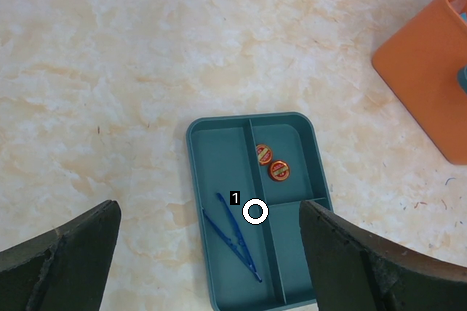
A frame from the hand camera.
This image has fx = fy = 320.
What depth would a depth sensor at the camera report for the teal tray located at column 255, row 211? 366 mm
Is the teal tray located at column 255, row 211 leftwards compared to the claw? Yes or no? no
